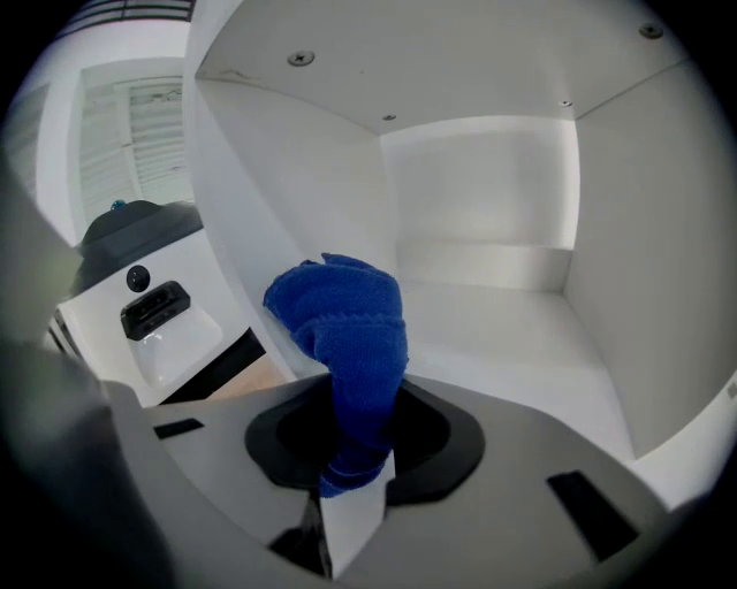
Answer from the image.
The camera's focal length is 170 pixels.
<question>Next: the shelf seen at <507, 335> or the blue cloth seen at <342, 327>, which is closer to the camera?</question>
<answer>the blue cloth</answer>
<question>From the camera's point of view, which is nearer: the spot at pixel <393, 208> or the spot at pixel <462, 361>?</question>
<answer>the spot at pixel <462, 361></answer>
<question>How far away from the viewer does the spot at pixel <373, 183> sit in centimeters?</question>
<answer>about 19.7 cm</answer>
